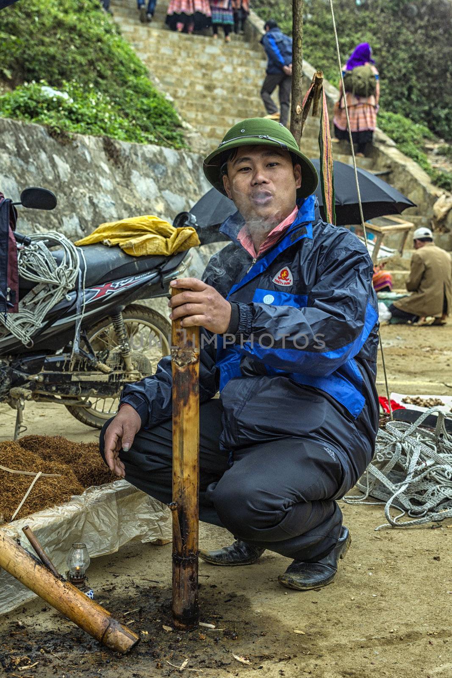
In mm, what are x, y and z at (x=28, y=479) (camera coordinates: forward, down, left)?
(2939, 605, 851)

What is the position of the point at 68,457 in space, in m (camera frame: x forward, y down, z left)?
(3.38, 0.58, 0.78)

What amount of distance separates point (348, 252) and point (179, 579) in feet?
4.24

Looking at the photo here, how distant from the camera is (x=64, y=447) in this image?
3.46 m

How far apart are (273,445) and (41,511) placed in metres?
0.99

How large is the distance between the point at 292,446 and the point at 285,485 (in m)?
0.14

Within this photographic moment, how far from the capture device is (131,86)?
34.2ft

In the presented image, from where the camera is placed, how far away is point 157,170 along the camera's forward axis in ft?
28.0

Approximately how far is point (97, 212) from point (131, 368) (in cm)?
334

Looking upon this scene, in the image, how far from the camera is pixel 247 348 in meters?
2.28

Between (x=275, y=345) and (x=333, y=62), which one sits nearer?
(x=275, y=345)

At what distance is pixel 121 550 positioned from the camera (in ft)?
10.3

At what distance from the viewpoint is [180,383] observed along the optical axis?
230 cm

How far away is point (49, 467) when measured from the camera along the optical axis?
3096 millimetres

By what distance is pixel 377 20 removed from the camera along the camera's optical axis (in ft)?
70.3

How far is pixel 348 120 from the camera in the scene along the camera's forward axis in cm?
412

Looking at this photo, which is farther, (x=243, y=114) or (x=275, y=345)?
(x=243, y=114)

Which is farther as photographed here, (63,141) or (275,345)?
(63,141)

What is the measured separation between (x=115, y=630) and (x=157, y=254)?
2.88 metres

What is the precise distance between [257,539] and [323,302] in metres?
0.86

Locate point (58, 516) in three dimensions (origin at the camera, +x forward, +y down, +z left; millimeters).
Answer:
(2668, 695, 656)

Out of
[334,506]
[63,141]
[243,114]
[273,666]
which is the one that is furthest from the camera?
[243,114]

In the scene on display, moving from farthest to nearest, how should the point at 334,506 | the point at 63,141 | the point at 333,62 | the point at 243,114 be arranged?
the point at 333,62 > the point at 243,114 > the point at 63,141 > the point at 334,506
